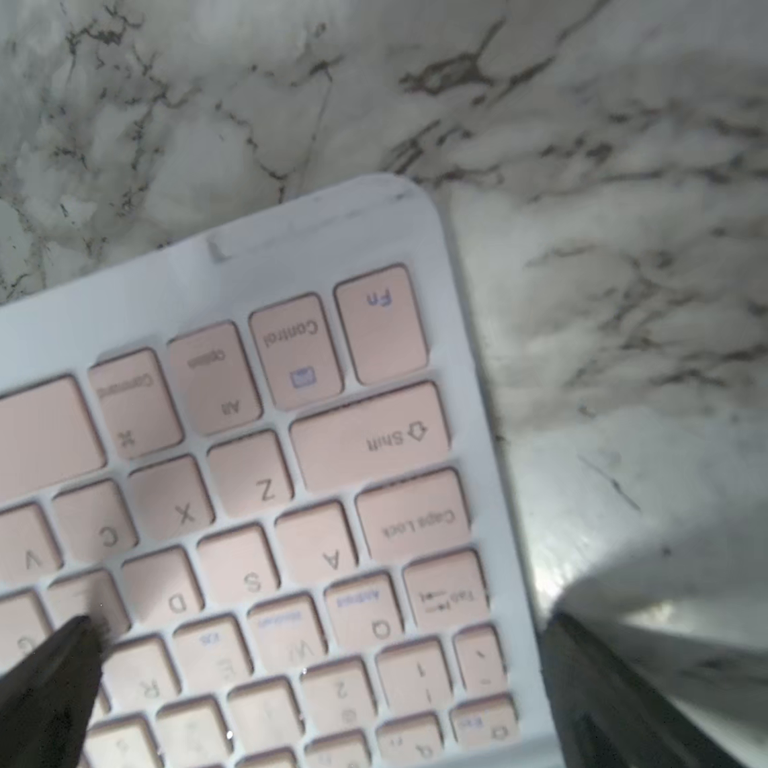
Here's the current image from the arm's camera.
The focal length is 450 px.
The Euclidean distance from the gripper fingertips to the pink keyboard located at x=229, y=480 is 40 millimeters.
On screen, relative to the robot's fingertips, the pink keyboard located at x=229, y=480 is higher.
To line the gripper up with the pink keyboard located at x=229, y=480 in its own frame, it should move 21 millimeters left and 32 millimeters up.
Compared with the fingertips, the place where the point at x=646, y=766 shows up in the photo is lower.
